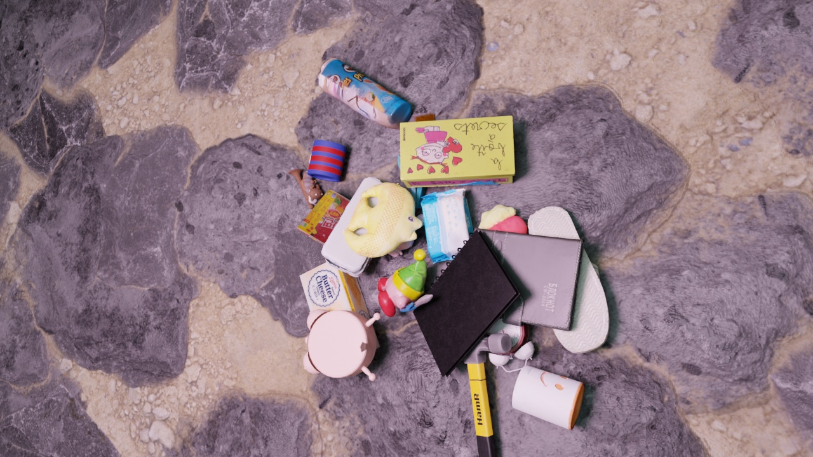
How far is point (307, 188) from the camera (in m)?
1.312
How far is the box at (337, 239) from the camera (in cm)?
122.4
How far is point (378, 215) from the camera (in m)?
1.135
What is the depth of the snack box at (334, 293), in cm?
123.5
